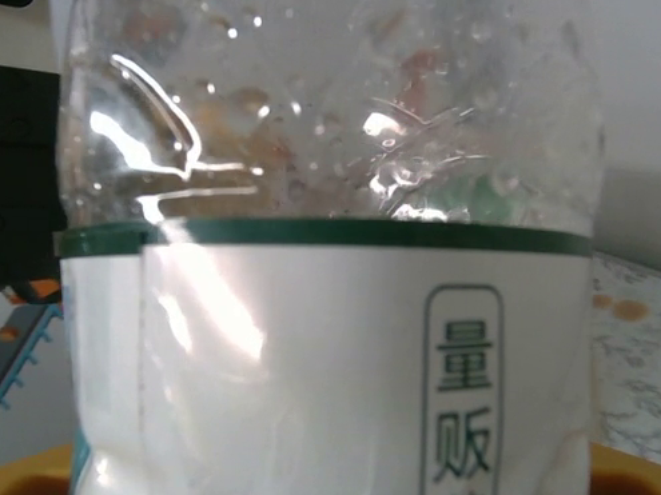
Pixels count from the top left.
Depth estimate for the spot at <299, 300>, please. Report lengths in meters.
Relative to the camera, the spot at <299, 300> sits at a depth of 0.05 meters.
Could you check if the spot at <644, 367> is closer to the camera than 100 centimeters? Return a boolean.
true
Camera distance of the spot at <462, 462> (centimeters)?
The spot at <462, 462> appears at a camera distance of 5 centimeters.
